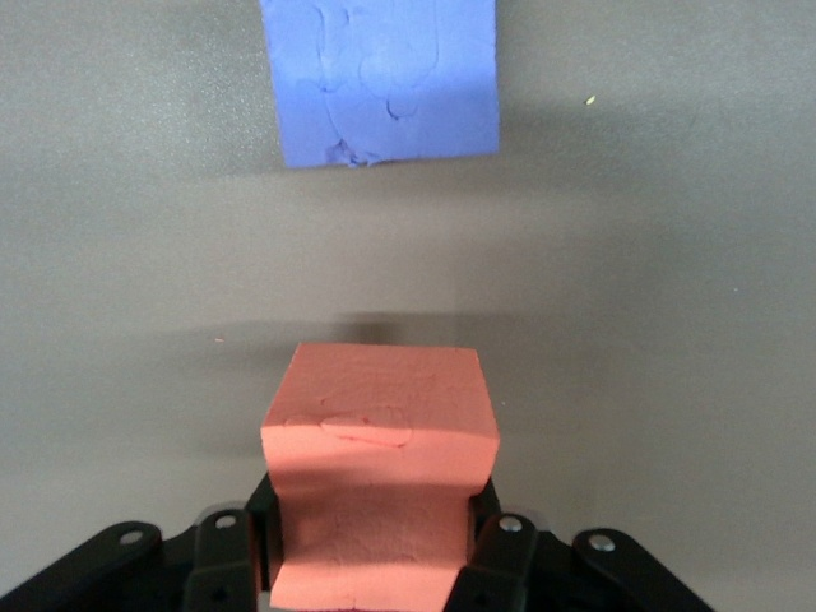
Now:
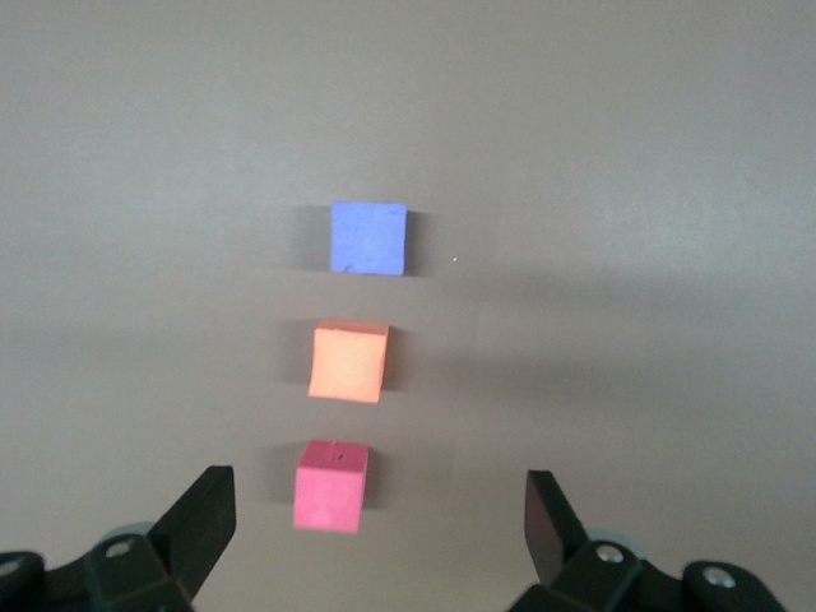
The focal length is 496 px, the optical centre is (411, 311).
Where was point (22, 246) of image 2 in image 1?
out of view
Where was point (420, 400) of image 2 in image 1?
[524, 420]
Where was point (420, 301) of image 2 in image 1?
[513, 216]
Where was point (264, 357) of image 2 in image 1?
[189, 382]
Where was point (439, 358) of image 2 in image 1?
[561, 335]
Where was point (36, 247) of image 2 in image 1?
out of view
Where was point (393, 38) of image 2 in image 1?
out of view
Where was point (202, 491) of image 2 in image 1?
on the gripper
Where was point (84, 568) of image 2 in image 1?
on the gripper
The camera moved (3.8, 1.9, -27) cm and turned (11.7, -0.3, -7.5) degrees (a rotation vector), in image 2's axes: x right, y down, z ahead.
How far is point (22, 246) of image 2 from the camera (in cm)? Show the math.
Match in image 1: out of view, so can't triangulate
Depth by eye: about 46.5 cm
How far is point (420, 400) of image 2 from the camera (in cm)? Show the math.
Match in image 1: (524, 420)
Lens distortion: small
Corrected for the turn = (524, 420) rotated by (-11.7, 0.3, 7.5) degrees = (512, 548)
Parallax in y = 548 - 400 = 148 px
Pixels from centre = 548 - 311 = 237 px
Depth = (focal length * move down - pixels from centre * move ahead) / parallax = (496 * 1.9 - 237 * (-27)) / 148 = (942.4 - (-6399)) / 148 = 7341.4 / 148 = 49.6 cm
